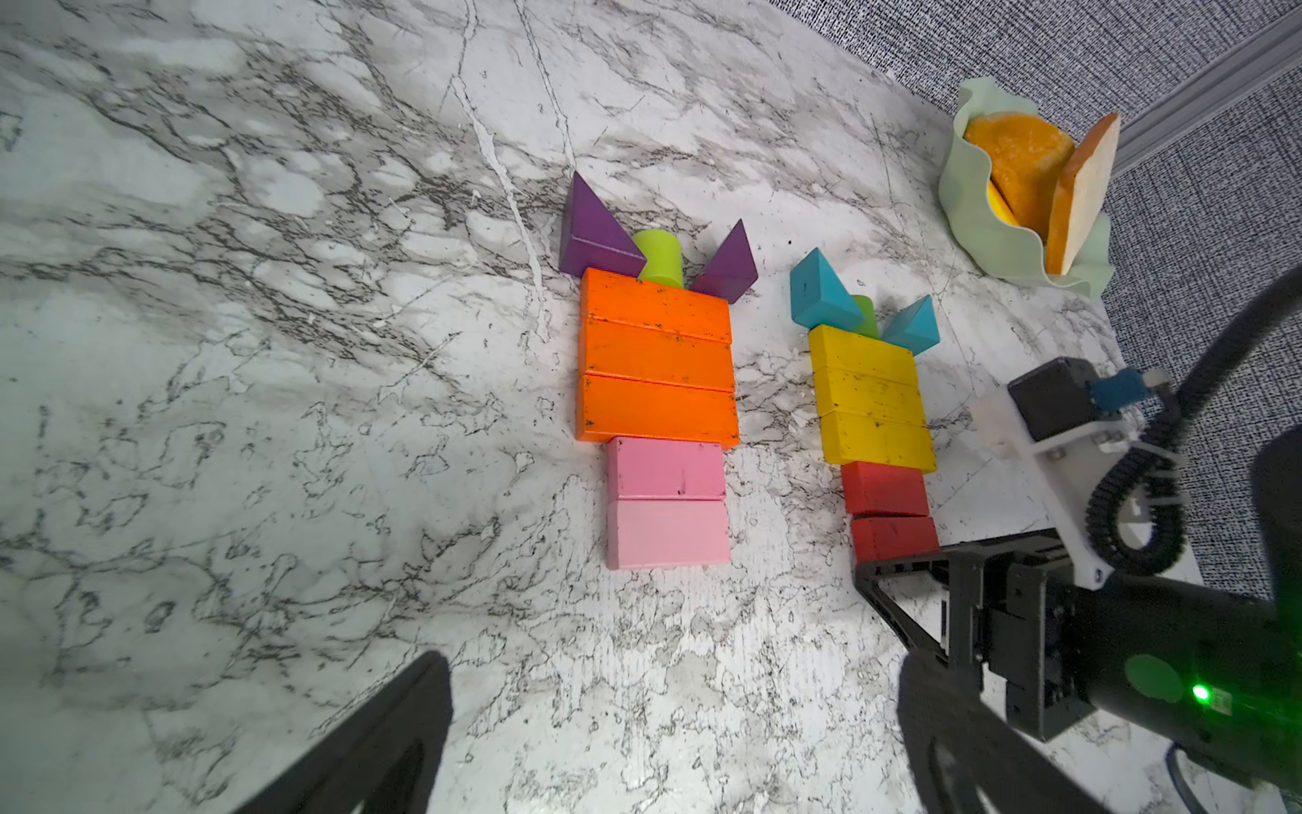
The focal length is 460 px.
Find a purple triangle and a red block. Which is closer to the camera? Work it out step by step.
Purple triangle: pixel (599, 244), depth ≈ 23.2 cm
Red block: pixel (883, 490), depth ≈ 28.6 cm
Depths: 23.2 < 28.6
Closer to the camera: purple triangle
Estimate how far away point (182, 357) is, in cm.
17.0
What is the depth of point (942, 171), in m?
0.433
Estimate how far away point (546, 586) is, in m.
0.201
